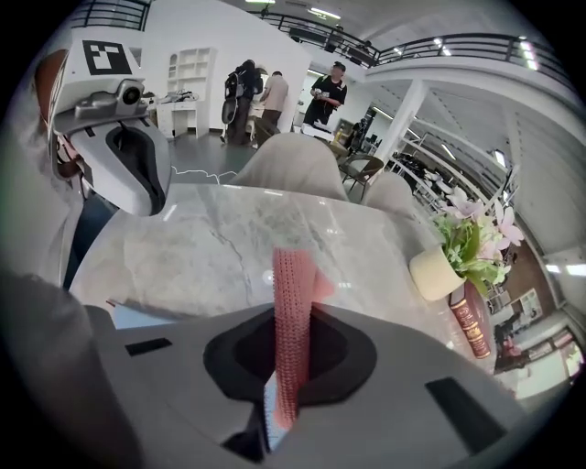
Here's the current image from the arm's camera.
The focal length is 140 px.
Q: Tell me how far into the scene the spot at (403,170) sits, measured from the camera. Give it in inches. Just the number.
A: 86.5
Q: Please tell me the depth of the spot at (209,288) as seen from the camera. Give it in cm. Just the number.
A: 12.9
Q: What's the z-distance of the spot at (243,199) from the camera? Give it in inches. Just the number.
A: 9.2
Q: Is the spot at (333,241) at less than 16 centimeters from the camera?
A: no
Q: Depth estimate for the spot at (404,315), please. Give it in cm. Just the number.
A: 16.4
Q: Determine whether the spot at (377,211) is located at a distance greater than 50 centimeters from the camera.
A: no
